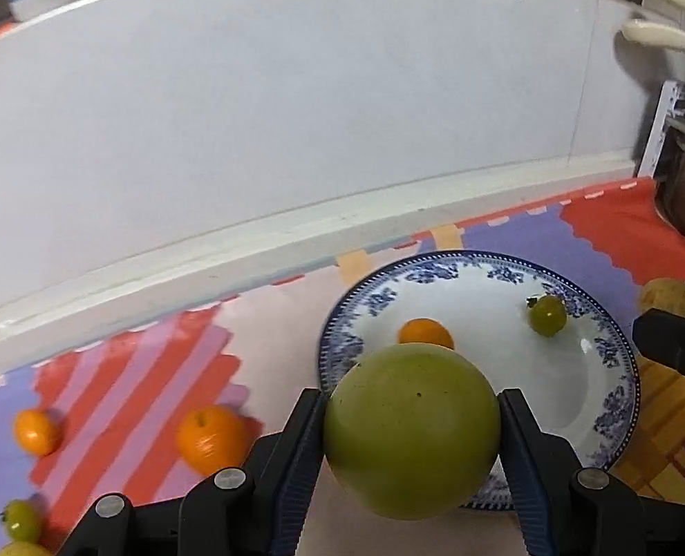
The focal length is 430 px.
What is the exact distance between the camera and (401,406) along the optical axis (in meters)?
0.090

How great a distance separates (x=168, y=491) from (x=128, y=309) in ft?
0.461

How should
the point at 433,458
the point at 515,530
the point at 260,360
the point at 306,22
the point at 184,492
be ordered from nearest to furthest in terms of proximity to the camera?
the point at 433,458 < the point at 515,530 < the point at 184,492 < the point at 306,22 < the point at 260,360

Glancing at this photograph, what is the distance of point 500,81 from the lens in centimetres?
31.5

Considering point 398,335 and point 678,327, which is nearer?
point 678,327

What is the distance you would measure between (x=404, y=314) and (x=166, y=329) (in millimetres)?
179

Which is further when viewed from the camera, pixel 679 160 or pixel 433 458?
pixel 679 160

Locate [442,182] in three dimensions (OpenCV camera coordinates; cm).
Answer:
(8.6, -8.4, 35.9)

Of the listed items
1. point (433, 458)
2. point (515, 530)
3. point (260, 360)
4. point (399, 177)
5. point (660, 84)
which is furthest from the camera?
point (660, 84)

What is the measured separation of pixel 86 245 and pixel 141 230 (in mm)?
44

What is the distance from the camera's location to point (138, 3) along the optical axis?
191mm

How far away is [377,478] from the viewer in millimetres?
87

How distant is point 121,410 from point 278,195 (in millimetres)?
191

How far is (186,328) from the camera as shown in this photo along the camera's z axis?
30.4cm

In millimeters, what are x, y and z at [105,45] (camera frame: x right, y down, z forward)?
(-148, -136, 198)

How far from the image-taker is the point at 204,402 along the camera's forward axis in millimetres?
260

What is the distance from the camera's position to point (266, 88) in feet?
0.845

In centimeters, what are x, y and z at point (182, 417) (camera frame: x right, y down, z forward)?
(-10.6, 8.8, 25.1)

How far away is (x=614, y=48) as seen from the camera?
326mm

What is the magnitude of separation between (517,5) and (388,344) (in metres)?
0.288

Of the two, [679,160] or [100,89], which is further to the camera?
[679,160]

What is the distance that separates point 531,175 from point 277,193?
0.249 meters

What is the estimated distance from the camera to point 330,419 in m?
0.100
